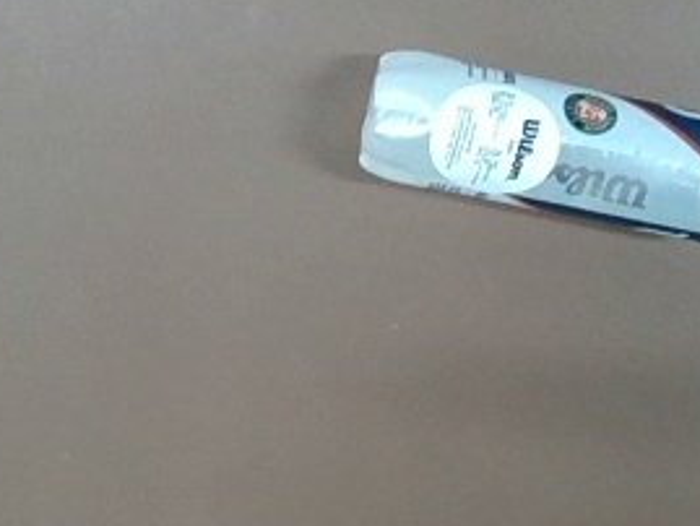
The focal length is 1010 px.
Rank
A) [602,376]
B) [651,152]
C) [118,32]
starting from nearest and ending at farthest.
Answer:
[651,152]
[118,32]
[602,376]

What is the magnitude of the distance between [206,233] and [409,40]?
0.174 metres

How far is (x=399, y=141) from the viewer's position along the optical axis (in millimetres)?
553

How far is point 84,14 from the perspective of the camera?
0.609 meters

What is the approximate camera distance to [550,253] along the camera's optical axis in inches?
25.21

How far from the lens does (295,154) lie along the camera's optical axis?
62.7cm

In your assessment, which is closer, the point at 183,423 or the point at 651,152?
the point at 651,152

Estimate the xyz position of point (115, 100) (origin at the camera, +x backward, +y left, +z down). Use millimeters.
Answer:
(-620, 146, -101)

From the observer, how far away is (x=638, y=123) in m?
0.558

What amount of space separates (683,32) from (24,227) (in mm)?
425

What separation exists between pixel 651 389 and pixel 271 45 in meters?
0.325

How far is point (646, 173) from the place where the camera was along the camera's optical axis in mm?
556

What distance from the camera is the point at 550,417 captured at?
66.2 cm

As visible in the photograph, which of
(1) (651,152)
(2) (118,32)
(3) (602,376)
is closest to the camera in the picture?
(1) (651,152)

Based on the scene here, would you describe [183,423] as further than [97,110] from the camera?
Yes

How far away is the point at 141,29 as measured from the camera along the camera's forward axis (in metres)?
0.611

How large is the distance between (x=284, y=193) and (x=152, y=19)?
5.29 inches

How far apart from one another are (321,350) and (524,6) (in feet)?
0.812

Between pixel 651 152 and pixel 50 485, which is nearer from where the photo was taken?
pixel 651 152

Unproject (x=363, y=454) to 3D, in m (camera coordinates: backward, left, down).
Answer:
(-0.666, -0.008, 0.125)

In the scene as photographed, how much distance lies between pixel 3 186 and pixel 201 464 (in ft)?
0.729

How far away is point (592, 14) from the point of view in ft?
2.005

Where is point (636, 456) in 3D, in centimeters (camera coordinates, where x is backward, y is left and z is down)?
(-66.7, -18.6, 12.6)
